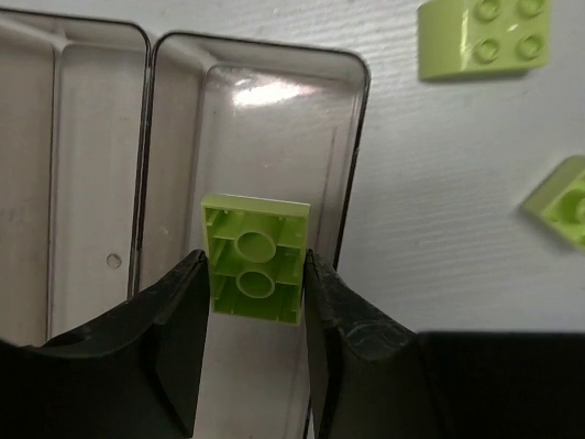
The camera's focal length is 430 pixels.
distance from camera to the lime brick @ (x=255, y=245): 134 millimetres
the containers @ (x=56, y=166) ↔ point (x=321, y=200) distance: 143 millimetres
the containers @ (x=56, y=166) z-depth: 226 millimetres
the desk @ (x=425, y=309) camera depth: 221 millimetres
